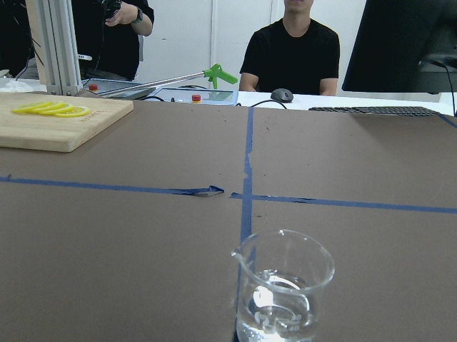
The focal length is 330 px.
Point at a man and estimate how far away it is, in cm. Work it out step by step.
Pixel: (293, 53)
Endpoints: (248, 43), (339, 48)
Size in pixels = √((339 - 248)² + (48 - 43)²) = 91 px
True size ≈ 44.2 cm
Distance = focal length · true size / size in pixels = 330 · 44.2 / 91 = 160.3 cm
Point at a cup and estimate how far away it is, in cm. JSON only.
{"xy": [268, 290], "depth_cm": 18.4}
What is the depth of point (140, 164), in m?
0.419
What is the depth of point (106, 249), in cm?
26.8
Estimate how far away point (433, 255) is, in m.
0.281
